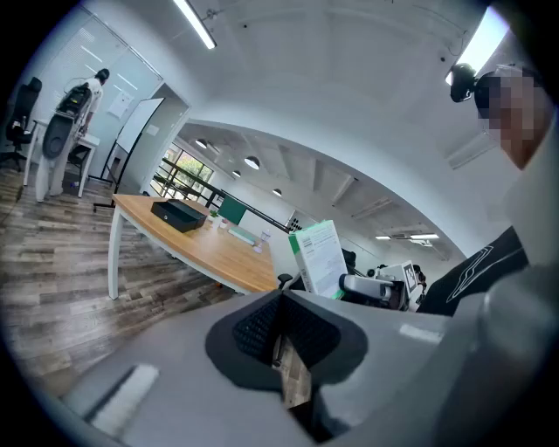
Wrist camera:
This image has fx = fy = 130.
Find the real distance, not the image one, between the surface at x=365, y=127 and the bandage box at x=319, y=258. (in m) 2.34
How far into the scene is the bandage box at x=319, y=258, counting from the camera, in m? 0.17
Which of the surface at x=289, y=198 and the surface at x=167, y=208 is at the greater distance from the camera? surface at x=289, y=198
